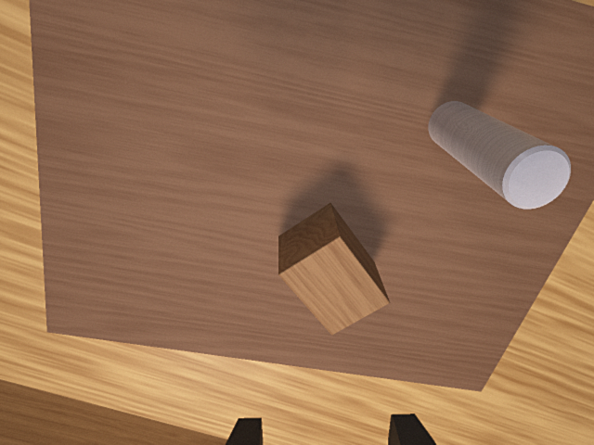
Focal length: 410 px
Q: hand lined up w/ the cylinder to within 2 in? Format: JSON
A: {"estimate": false}
Q: Distance, please: fingertips to the block. [inches] Format: JSON
A: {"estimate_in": 3.5}
Q: Distance the end effector must still advance to come level with the cylinder, in inches? Format: JSON
A: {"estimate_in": 2.1}
Q: Give me the in-plane correction for aiming the gripper at the surface at (590, 84). [inches] Format: JSON Use signs: + is right and up.
A: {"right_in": 5.6, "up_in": 3.4}
Q: How far sideways must you move the gripper to be aligned with the surface at (479, 236), in inches? Format: JSON Positive means right.
A: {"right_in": 4.0}
Q: How close are the fingertips to the surface at (272, 158), distance-wise, in inches? Format: JSON
A: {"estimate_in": 5.4}
Q: How much more must the gripper move forward for its fingers to be level with the surface at (479, 236), in inches? Format: JSON
A: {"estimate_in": 5.1}
